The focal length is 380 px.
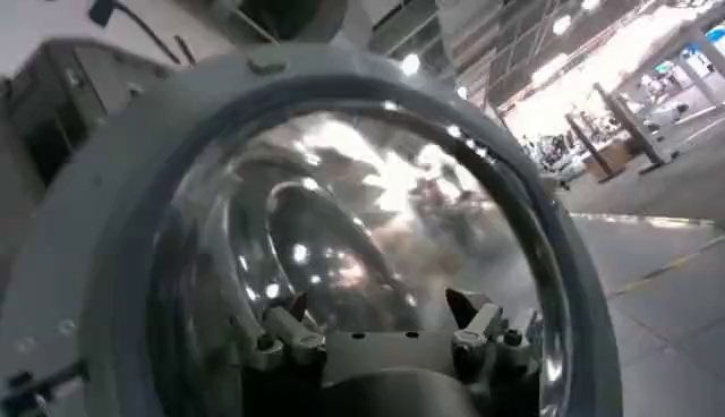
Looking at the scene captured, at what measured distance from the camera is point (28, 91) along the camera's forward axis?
0.45m

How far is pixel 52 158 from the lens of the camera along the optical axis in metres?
0.45

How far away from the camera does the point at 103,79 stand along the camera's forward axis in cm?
48.7

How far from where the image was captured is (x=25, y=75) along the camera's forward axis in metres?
0.45

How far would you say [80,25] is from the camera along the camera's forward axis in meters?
1.89

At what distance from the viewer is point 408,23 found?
589.6 centimetres

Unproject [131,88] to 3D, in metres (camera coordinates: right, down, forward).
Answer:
(-0.329, -0.177, 0.527)

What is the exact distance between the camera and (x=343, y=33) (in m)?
5.05

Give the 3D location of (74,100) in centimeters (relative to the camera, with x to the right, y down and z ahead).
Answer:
(-34.8, -13.6, 44.6)

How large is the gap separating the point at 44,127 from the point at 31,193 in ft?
0.60

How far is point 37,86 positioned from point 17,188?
212 mm

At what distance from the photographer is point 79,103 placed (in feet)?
1.47
